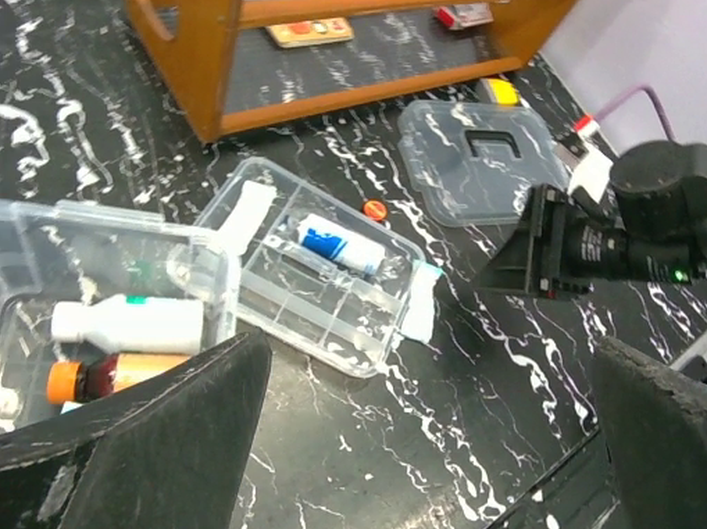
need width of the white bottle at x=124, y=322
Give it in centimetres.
4.0 centimetres

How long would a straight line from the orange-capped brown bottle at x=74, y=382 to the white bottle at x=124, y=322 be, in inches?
2.0 inches

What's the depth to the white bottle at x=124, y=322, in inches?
15.6 inches

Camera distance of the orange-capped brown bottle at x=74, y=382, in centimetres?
37.2 centimetres

